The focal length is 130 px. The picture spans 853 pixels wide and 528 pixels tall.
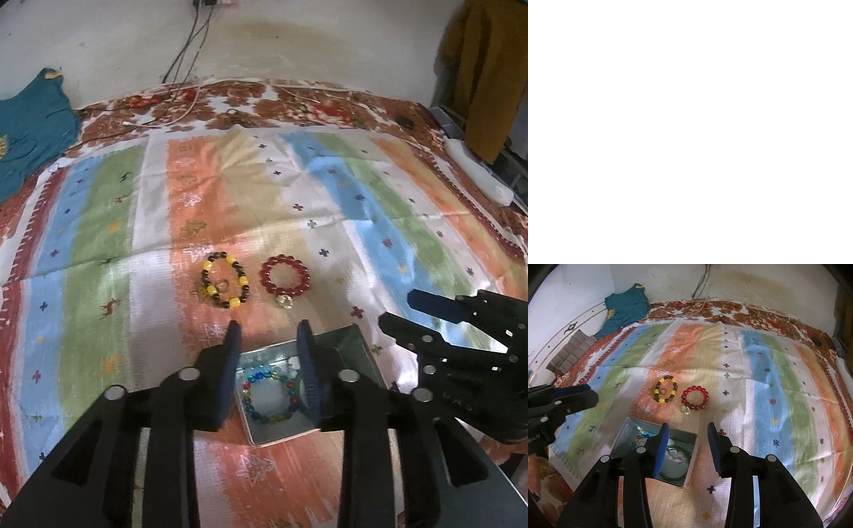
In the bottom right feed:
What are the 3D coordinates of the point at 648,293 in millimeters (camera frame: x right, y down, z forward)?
(-370, -919, 772)

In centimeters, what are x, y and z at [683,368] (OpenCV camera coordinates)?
(-2.1, -8.4, 36.6)

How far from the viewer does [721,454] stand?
0.074 meters

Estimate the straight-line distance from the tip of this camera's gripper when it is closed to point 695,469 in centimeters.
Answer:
12.7

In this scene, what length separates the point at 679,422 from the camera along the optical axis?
0.278m

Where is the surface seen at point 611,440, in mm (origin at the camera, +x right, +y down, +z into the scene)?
(-187, 104, 239)

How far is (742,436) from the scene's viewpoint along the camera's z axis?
0.787 feet

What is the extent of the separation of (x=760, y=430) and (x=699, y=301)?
0.958m

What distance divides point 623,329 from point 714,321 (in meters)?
0.577

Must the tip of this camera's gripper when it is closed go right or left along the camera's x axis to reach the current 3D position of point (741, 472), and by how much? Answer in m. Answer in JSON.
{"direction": "right", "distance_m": 0.027}

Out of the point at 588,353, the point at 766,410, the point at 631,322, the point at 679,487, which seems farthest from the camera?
the point at 631,322

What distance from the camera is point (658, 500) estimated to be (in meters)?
0.166

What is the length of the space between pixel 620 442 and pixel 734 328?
2.225 ft

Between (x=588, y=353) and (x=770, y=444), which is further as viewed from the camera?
(x=588, y=353)

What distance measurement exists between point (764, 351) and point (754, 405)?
28.8 centimetres

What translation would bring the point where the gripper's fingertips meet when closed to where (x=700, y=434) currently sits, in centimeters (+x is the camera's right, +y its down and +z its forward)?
(2.2, 4.3, 12.7)

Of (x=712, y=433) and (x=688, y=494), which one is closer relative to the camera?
(x=712, y=433)

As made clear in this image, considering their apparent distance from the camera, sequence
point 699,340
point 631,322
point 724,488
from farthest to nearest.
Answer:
1. point 631,322
2. point 699,340
3. point 724,488

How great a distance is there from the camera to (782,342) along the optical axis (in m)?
0.487

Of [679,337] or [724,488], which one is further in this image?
[679,337]

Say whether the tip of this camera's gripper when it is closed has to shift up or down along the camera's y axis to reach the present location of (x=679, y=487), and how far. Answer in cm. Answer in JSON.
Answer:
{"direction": "down", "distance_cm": 8.9}

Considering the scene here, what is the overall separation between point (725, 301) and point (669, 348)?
65.7 centimetres

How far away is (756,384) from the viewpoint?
0.315 m

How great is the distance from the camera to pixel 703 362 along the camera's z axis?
38.5cm

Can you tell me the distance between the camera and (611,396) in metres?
0.324

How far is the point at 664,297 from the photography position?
2.622 ft

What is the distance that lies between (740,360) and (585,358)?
0.780 m
